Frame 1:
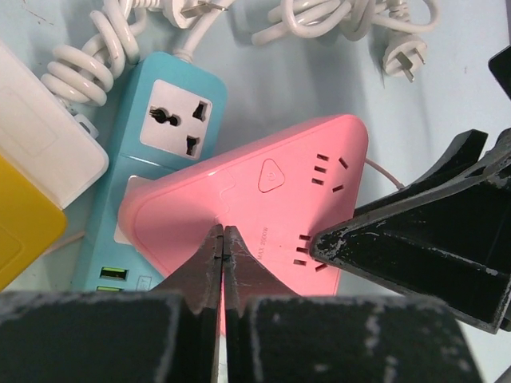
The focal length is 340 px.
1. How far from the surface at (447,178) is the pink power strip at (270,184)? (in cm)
about 11.3 cm
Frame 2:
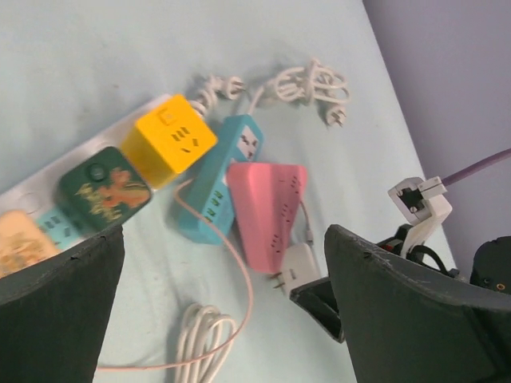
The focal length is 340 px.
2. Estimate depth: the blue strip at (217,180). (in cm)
about 36.9 cm
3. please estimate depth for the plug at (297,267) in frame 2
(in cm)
about 44.7 cm
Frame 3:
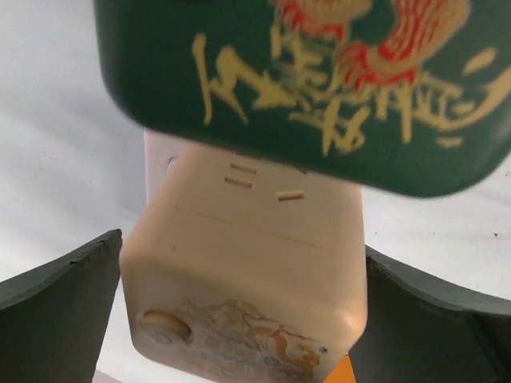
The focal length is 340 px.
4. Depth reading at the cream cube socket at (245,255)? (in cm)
about 7.6 cm
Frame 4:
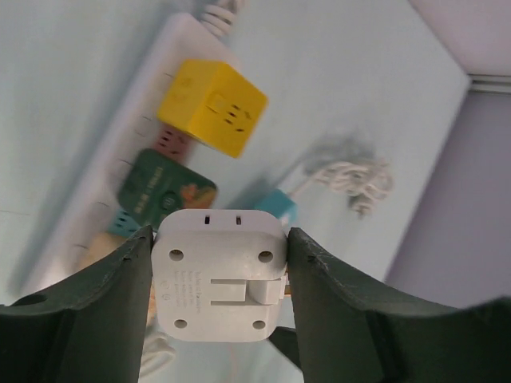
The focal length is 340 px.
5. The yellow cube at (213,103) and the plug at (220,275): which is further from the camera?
the yellow cube
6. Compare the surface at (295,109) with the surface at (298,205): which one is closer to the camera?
the surface at (295,109)
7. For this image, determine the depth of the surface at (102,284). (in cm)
about 8.1 cm
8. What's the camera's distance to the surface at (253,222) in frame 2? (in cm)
about 38.3 cm
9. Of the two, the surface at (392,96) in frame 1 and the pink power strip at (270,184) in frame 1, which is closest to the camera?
the pink power strip at (270,184) in frame 1
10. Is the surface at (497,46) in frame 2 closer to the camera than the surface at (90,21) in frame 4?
no
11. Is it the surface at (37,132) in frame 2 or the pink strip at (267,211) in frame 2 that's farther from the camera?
the pink strip at (267,211) in frame 2
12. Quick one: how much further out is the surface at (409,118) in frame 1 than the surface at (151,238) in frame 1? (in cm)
about 20.0 cm
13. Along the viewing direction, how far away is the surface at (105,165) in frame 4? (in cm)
about 28.0 cm
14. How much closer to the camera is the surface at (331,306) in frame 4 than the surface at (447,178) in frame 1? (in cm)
12.4 cm
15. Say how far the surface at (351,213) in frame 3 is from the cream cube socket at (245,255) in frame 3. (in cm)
about 3.1 cm
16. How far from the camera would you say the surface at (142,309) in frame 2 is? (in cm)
about 33.5 cm
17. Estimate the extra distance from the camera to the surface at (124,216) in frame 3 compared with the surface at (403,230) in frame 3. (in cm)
about 4.0 cm
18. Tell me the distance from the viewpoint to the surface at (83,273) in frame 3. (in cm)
about 10.0 cm
